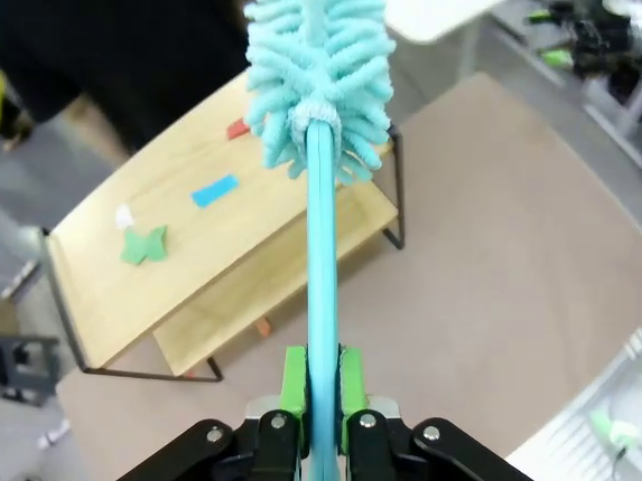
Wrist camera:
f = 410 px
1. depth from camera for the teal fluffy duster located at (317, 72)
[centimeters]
14.1 centimetres
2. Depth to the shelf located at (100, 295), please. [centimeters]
40.2 centimetres
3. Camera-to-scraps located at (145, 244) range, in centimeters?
41.1 centimetres
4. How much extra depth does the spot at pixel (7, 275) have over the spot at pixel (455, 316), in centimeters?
133.5 centimetres
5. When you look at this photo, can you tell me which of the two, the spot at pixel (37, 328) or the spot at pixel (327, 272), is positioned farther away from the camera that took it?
the spot at pixel (37, 328)
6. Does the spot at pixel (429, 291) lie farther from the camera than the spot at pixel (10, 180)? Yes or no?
no
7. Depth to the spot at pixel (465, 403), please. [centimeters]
59.9 centimetres
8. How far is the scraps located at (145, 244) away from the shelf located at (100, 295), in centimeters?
7.9 centimetres
